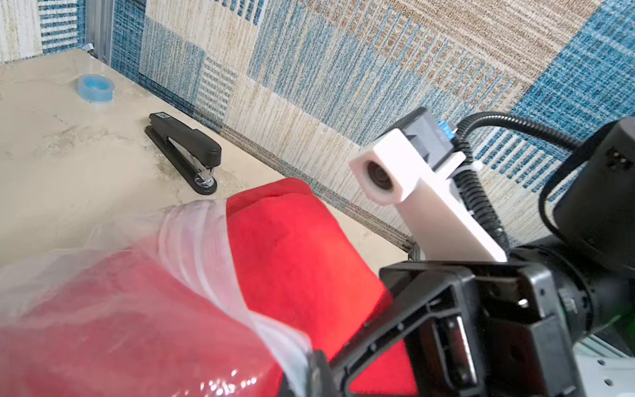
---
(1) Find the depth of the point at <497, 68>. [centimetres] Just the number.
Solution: 46
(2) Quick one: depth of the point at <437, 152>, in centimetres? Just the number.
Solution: 18
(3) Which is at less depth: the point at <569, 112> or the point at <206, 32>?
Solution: point at <569, 112>
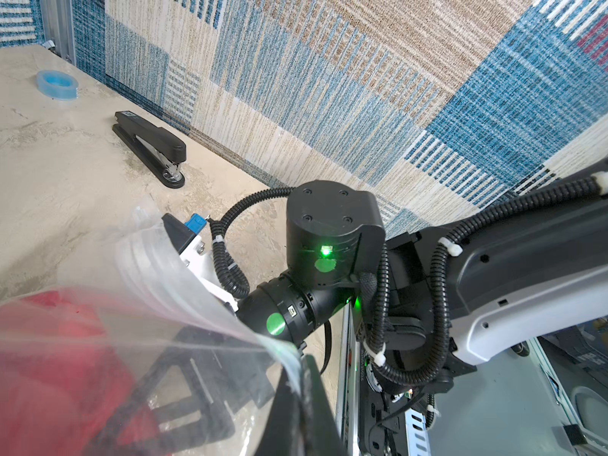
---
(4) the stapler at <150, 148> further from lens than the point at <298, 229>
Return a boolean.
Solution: True
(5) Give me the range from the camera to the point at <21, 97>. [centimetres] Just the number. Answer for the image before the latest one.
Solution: 46
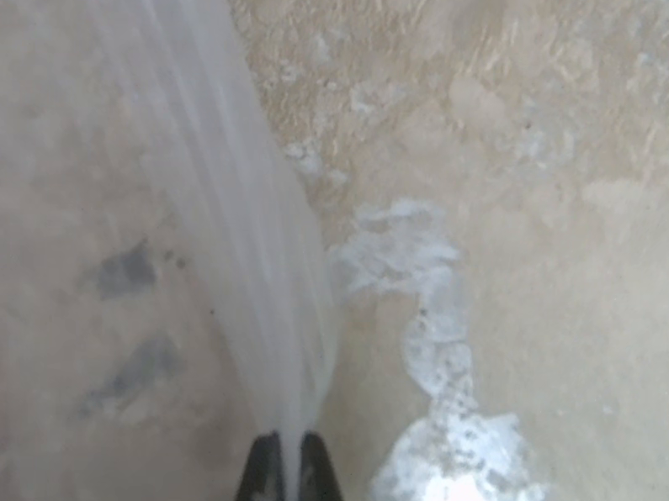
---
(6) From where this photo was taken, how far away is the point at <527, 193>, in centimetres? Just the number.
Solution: 11
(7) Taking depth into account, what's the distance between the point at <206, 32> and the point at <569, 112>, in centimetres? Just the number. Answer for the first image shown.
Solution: 60
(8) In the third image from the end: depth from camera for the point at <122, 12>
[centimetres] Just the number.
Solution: 60
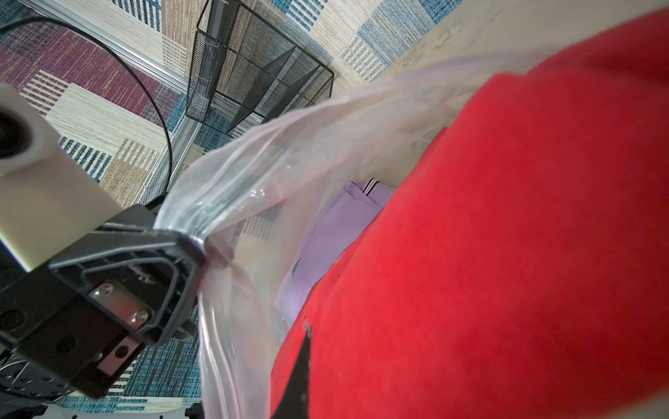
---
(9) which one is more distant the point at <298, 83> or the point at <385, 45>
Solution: point at <298, 83>
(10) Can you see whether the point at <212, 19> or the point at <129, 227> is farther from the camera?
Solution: point at <212, 19>
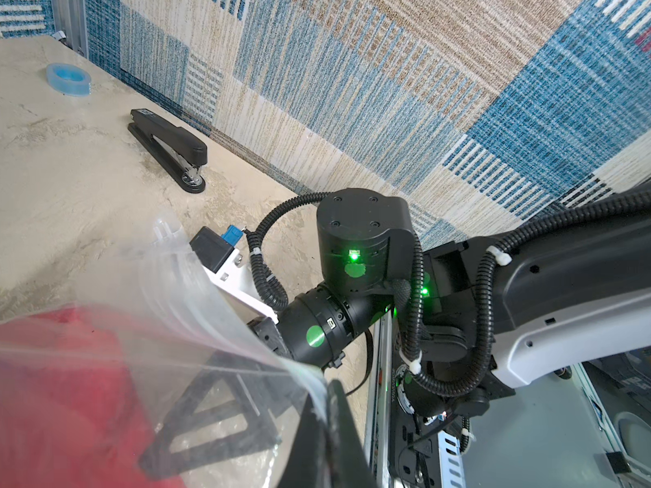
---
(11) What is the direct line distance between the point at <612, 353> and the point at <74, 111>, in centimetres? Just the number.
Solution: 67
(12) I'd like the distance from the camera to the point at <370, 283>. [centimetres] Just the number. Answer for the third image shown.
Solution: 11
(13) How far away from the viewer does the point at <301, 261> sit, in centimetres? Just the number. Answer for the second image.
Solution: 20
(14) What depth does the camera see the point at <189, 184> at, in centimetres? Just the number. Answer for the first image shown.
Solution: 48
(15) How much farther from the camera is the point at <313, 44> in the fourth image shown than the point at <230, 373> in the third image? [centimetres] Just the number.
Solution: 49
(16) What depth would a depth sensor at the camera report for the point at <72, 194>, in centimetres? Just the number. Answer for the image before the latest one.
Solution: 13
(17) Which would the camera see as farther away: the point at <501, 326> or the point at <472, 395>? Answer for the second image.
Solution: point at <472, 395>
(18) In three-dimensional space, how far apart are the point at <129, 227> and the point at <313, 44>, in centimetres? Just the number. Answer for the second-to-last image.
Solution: 62
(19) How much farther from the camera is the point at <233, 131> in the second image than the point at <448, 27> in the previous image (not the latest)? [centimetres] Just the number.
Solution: 11
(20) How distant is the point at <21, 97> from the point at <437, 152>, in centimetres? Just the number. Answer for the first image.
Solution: 58
